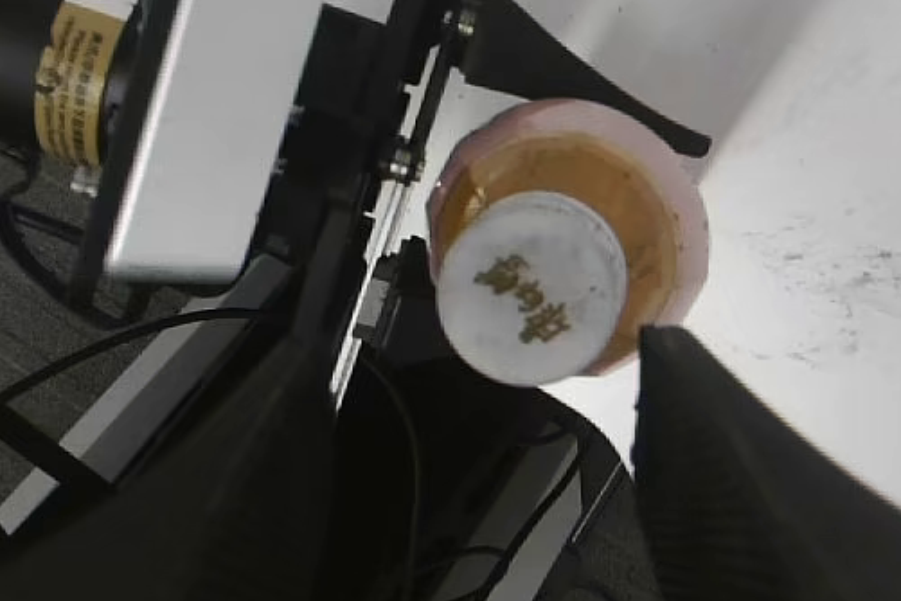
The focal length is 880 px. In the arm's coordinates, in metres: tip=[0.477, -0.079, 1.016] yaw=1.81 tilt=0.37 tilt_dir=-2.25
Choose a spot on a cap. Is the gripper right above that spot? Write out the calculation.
Cap: at (529, 285)
Spot straight below the gripper: (513, 352)
Error right in the image: about 0.002 m
Error up in the image: about 0.011 m
Image right, in the arm's axes = (cos(yaw), sin(yaw)) = (cos(1.81), sin(1.81)) = (-0.237, 0.972)
Image up, in the arm's axes = (-sin(yaw), cos(yaw)) = (-0.972, -0.237)
Move = error right * image right + error up * image up = 0.002 * (-0.237, 0.972) + 0.011 * (-0.972, -0.237) = (-0.011, -0.001) m
Target = tip + move = (0.477, -0.079) + (-0.011, -0.001) = (0.466, -0.080) m
Length of the move = sqrt((-0.011)^2 + (-0.001)^2) = 0.011 m
Lined up (within 0.02 m)? 0.011 < 0.02, so yes
